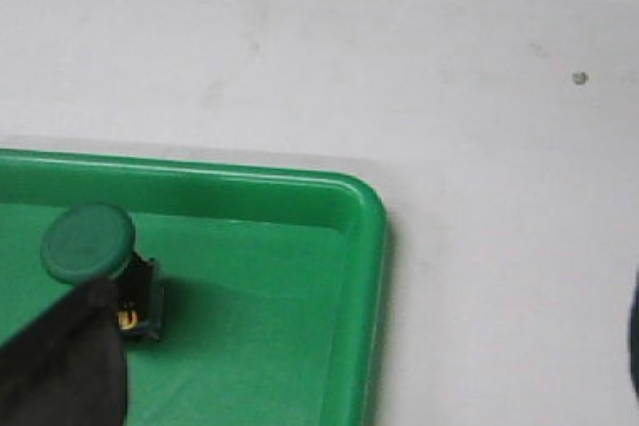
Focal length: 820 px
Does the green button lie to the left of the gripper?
Yes.
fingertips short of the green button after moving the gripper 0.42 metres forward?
No.
